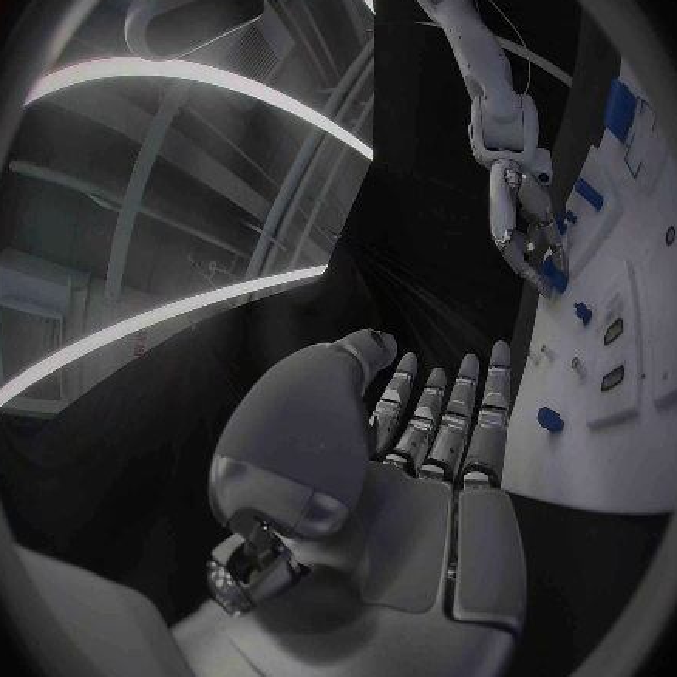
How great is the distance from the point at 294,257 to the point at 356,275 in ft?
7.014

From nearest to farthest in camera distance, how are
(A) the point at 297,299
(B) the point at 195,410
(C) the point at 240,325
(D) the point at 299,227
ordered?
(B) the point at 195,410, (C) the point at 240,325, (A) the point at 297,299, (D) the point at 299,227

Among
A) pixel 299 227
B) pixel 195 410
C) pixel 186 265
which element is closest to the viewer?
pixel 195 410

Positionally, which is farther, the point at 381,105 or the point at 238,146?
the point at 238,146

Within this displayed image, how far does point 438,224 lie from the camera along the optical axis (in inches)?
50.57

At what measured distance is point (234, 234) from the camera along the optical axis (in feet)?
7.767

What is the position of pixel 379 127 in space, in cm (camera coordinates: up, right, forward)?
(134.4, 32.2, 134.1)

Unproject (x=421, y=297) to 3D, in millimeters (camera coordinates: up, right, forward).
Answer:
(216, 545, 1318)

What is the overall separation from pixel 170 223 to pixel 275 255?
1548mm

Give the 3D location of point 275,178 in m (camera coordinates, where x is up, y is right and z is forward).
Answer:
(1.694, -0.833, 2.423)

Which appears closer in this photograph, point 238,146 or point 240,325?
point 240,325

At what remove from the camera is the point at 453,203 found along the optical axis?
118.2cm

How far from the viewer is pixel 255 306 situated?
1.226 m

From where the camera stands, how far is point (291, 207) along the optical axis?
282.9 centimetres

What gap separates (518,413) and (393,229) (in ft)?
4.922

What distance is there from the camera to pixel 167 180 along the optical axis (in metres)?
1.482

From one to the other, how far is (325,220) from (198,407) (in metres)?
3.357

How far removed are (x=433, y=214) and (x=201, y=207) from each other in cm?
234.5

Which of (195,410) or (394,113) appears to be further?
(394,113)

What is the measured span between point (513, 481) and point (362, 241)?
5.532 feet

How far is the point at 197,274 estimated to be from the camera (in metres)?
2.225

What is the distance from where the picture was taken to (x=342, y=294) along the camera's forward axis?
147.2 cm

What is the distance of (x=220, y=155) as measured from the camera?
1.765 metres
